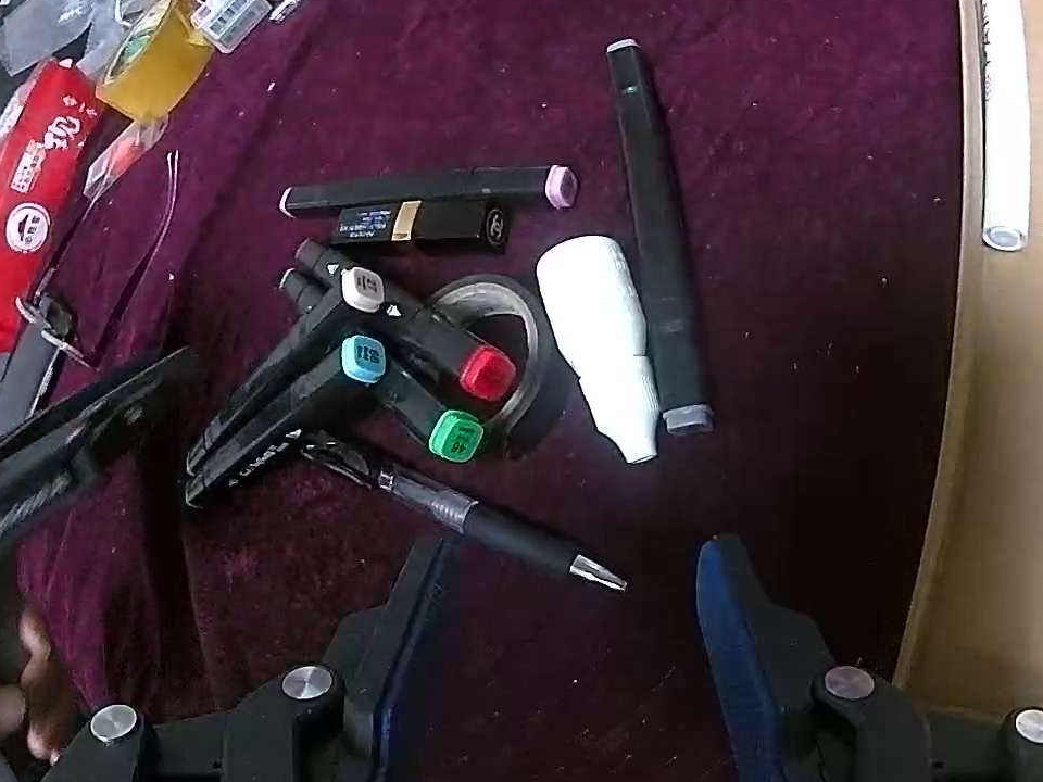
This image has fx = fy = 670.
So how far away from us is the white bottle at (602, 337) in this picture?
It's roughly 18.5cm from the lens.
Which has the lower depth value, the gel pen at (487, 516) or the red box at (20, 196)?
Looks like the gel pen.
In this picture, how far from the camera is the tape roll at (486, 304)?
That's 20.9cm.
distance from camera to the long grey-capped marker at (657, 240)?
The camera is 19.4cm from the long grey-capped marker at (657, 240).
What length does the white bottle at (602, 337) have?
About 6.7cm.
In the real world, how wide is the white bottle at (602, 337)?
2.4cm, roughly.
